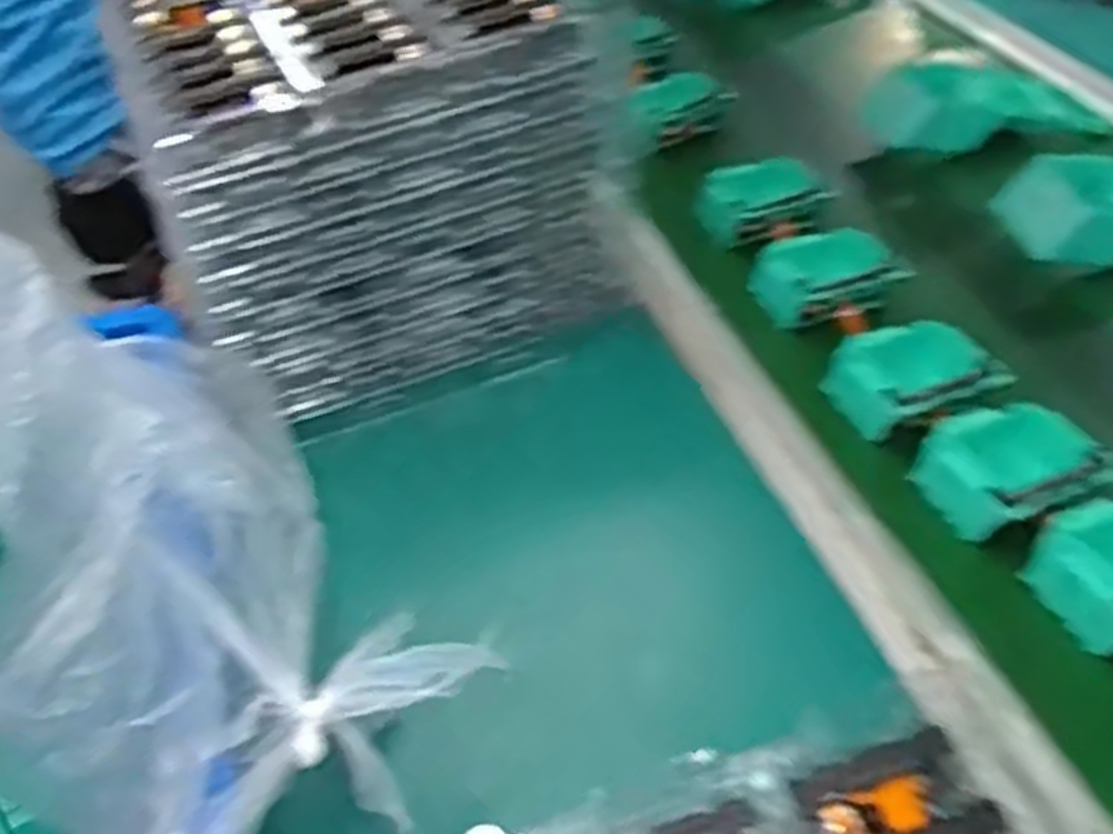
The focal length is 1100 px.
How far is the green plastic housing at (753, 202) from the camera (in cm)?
80.7
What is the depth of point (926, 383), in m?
0.624
